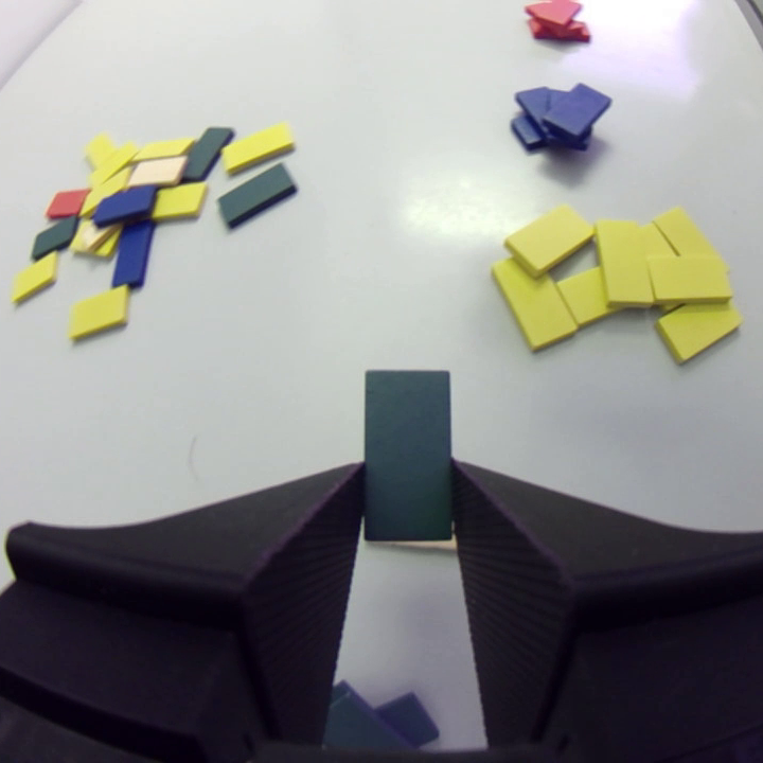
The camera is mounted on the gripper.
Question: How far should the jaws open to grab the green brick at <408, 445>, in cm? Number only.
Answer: 2.6

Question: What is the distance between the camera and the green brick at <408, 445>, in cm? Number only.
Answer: 14.2

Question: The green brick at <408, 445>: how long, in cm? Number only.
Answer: 5.3

